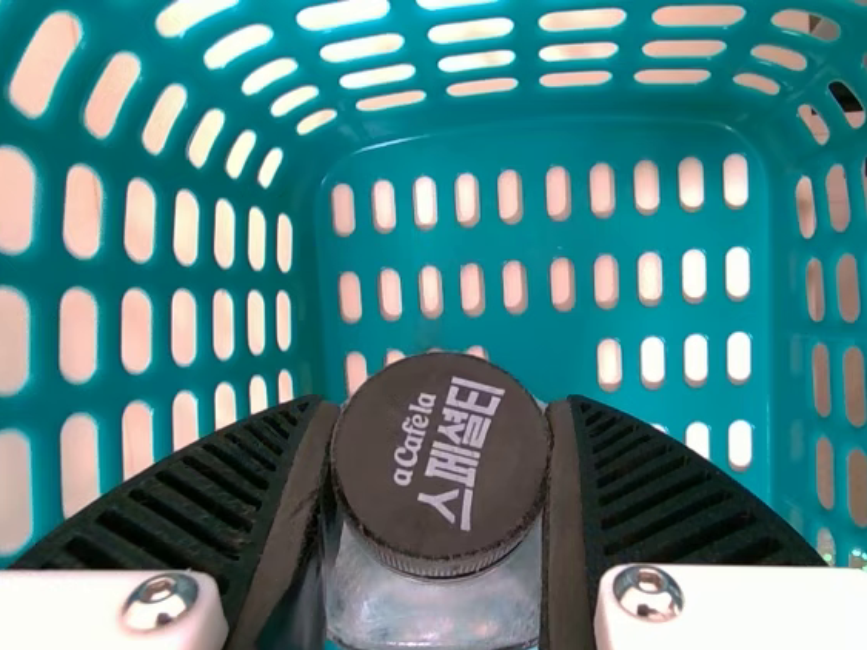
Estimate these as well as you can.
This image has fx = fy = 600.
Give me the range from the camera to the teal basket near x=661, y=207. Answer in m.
0.248 m.
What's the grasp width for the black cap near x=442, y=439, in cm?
3.9 cm.
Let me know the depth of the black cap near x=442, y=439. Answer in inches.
4.2 in.
